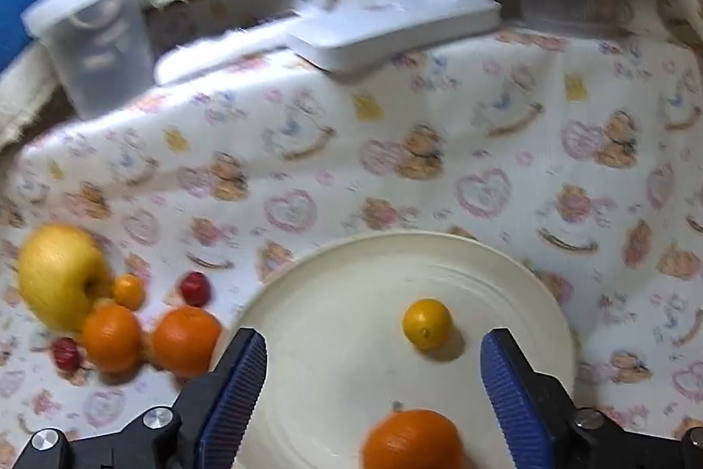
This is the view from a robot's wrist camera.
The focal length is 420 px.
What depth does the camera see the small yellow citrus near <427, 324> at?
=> 0.223 metres
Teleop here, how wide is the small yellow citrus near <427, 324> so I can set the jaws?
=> 0.029 metres
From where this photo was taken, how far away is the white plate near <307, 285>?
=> 0.278 metres
